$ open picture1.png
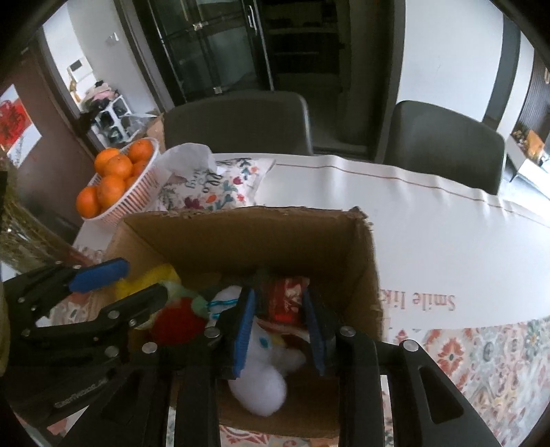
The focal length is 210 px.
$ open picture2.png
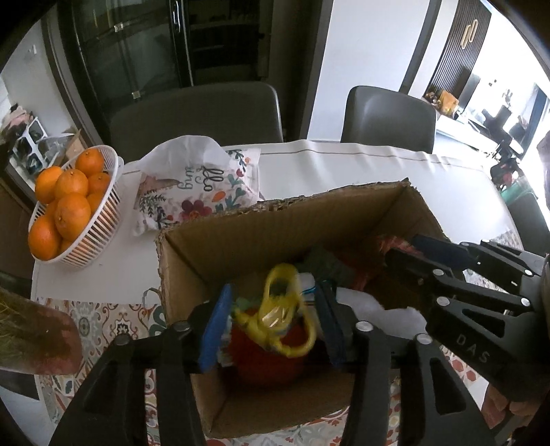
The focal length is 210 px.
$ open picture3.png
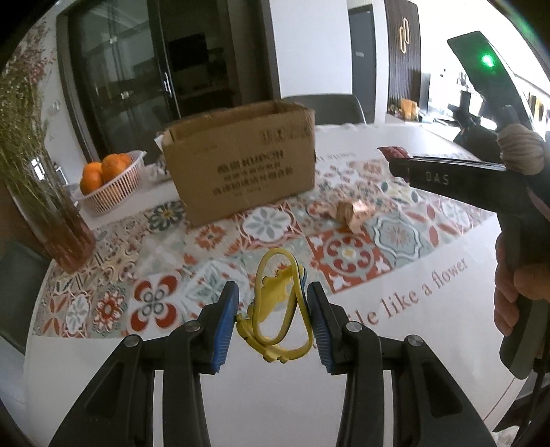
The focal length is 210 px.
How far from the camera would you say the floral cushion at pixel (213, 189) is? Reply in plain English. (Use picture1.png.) It's roughly 30cm from the lens.
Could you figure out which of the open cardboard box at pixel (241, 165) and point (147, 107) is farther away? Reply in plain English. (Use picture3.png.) Point (147, 107) sits farther back.
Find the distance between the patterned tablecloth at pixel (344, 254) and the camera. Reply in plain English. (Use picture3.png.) The camera is 28cm from the patterned tablecloth at pixel (344, 254).
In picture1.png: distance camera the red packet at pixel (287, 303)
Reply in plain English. Looks like 11cm.
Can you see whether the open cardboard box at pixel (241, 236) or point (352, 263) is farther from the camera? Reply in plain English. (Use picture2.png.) That would be point (352, 263).
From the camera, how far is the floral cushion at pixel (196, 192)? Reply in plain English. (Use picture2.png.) I'd estimate 27cm.
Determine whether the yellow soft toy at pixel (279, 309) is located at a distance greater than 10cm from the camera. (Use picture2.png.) Yes.
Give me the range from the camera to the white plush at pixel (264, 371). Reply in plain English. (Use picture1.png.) The white plush at pixel (264, 371) sits about 12cm away.
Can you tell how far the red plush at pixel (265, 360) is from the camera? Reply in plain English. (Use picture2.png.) About 16cm.
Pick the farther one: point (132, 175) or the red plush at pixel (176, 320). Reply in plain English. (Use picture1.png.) The farther one is point (132, 175).
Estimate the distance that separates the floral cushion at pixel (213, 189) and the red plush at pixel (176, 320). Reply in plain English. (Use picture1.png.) Best guess: 19cm.
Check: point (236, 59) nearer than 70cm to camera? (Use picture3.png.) No.
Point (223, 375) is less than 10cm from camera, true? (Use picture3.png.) No.
